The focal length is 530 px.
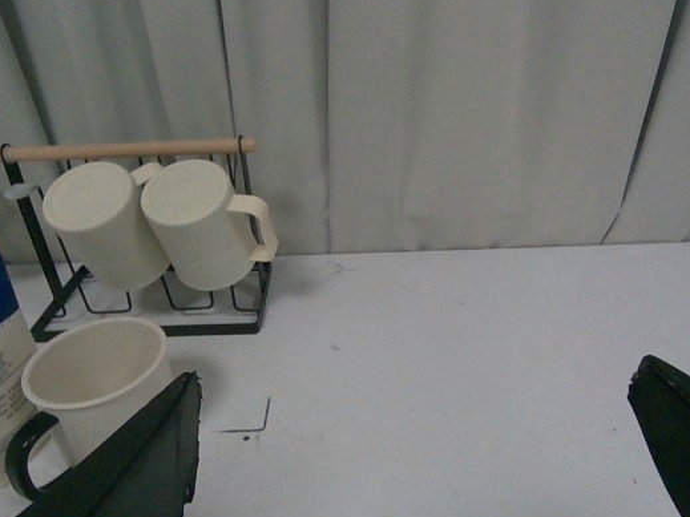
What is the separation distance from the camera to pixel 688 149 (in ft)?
1.850

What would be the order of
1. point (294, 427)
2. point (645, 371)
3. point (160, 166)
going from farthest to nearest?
1. point (160, 166)
2. point (294, 427)
3. point (645, 371)

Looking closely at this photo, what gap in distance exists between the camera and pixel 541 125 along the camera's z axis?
1.802 feet

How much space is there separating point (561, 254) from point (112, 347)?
508 millimetres

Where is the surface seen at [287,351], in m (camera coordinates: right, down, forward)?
(-0.054, 0.088, 0.503)

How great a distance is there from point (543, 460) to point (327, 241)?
1.143 ft

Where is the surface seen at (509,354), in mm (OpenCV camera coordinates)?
(154, 89, 493)

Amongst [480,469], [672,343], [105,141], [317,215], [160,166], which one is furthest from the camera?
[317,215]

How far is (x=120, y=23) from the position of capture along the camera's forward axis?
47.9 cm

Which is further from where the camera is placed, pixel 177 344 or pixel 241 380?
pixel 177 344

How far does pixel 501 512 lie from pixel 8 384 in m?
0.344

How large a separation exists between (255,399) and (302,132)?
0.268 metres

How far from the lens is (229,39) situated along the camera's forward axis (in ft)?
1.565

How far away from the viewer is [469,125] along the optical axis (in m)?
0.547

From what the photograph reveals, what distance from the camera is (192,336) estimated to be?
1.729ft

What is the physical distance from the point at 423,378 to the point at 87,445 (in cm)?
26.8

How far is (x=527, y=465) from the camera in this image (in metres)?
0.387

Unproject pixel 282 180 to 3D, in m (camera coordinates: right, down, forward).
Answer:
(-0.068, -0.086, 0.581)

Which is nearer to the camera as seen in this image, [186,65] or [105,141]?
[186,65]

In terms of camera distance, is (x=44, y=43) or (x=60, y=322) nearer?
(x=44, y=43)

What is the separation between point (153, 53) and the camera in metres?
0.486

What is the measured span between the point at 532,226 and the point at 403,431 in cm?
33.2

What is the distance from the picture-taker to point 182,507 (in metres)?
0.090
